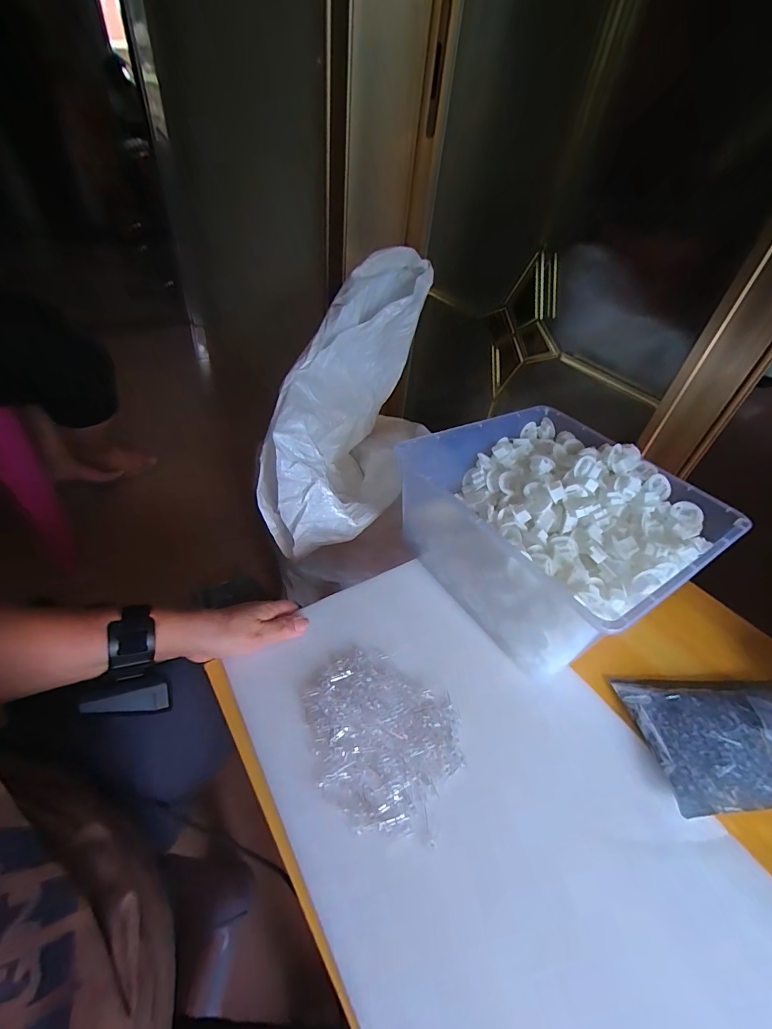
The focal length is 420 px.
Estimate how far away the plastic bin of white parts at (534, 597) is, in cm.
52.2
